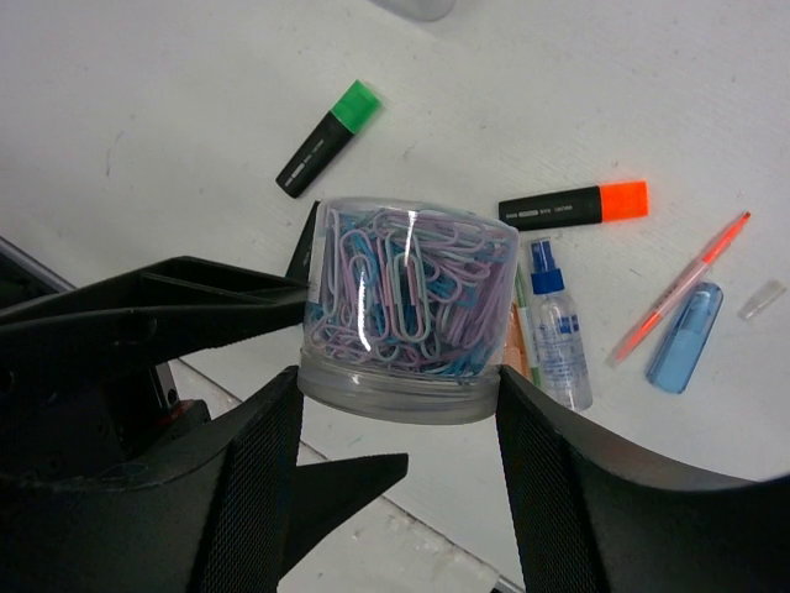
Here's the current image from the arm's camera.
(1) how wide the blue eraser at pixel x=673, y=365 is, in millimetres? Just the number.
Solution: 25
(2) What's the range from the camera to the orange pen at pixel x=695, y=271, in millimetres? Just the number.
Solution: 349
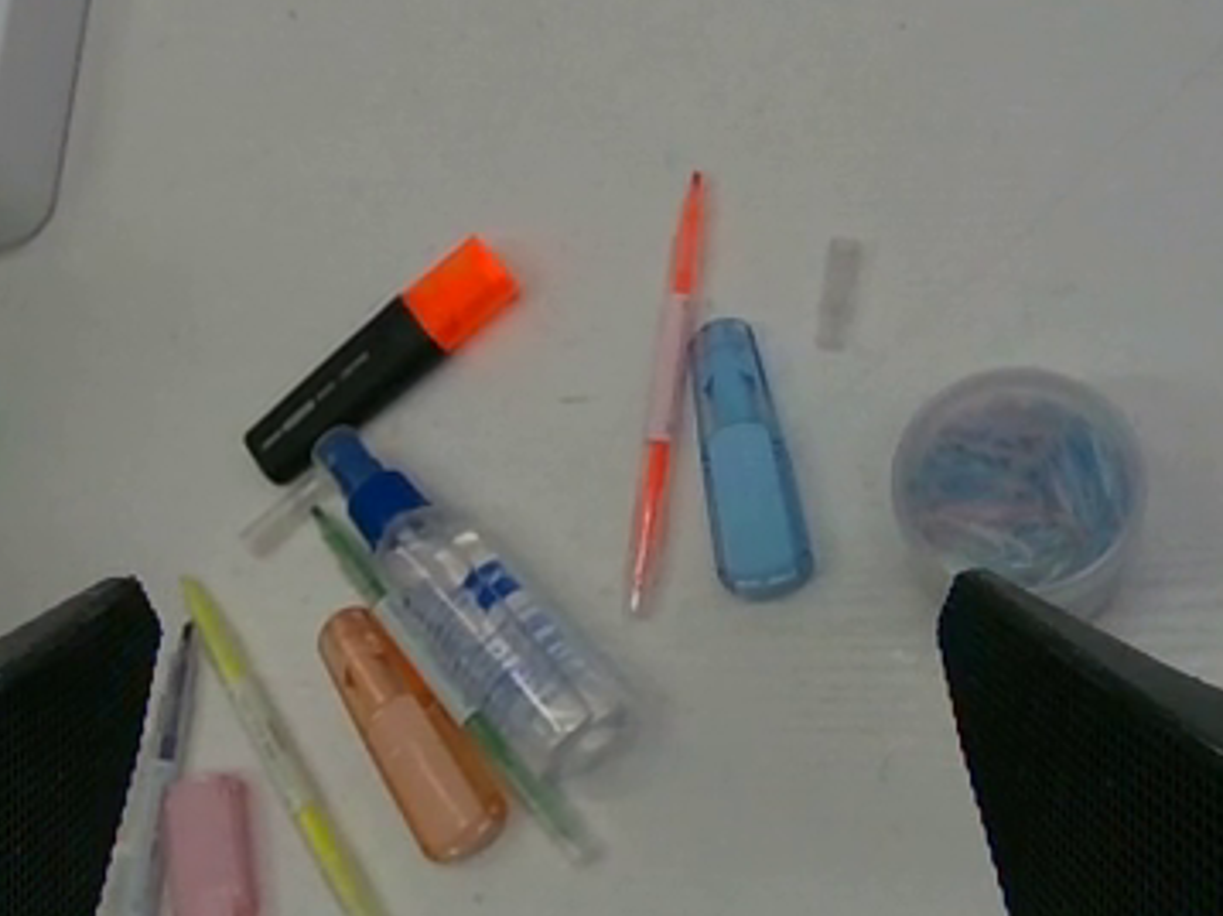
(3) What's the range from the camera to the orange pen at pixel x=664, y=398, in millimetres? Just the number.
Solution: 415
